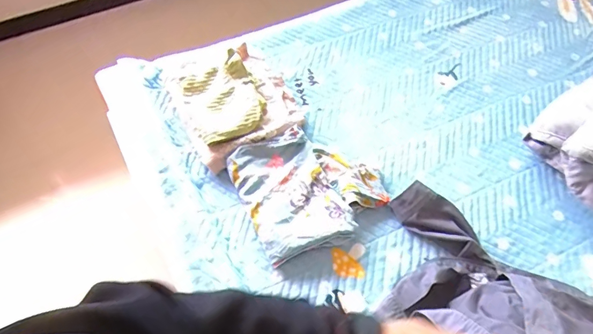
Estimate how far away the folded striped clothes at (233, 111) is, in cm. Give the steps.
Edges: (185, 130), (281, 75)
Actual size ≈ 25.3 cm
Size in the image = sqrt((281 - 185)^2 + (130 - 75)^2) = 111 px
Focal length ≈ 420 px
Distance from the camera = focal length * actual size / size in the image = 420 * 25.3 / 111 = 95.7 cm
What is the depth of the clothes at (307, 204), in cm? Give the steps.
Edges: (254, 229), (375, 170)
Actual size ≈ 29.0 cm
Size in the image = sqrt((375 - 254)^2 + (229 - 170)^2) = 135 px
Distance from the camera = focal length * actual size / size in the image = 420 * 29.0 / 135 = 90.2 cm
